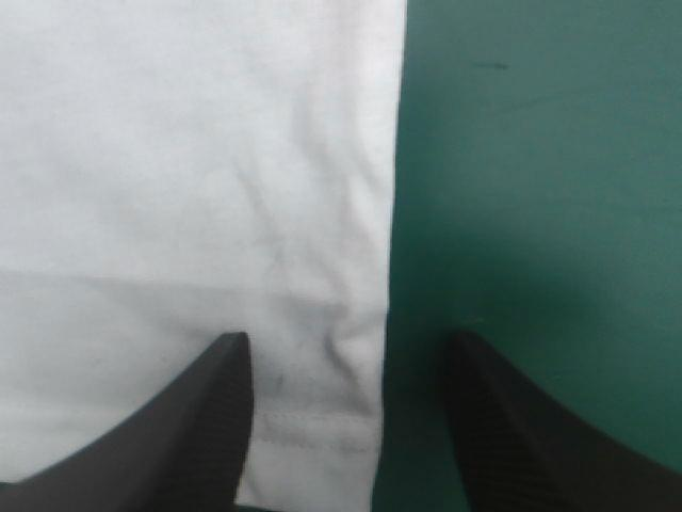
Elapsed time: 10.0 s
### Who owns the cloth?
Can't tell from the photo.

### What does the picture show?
A piece of white fabric lies on a dark green surface, with two dark gripper fingers at the bottom of the view.

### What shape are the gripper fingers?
They are tapered, narrowing toward blunt tips.

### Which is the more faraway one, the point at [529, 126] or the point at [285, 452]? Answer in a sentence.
Given the point at [529, 126] and the point at [285, 452], the farther one from the lens is the point at [285, 452].

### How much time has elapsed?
10.0 s

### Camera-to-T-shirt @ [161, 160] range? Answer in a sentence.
Relative to the camera, the T-shirt @ [161, 160] sits at a depth of 11.1 cm.

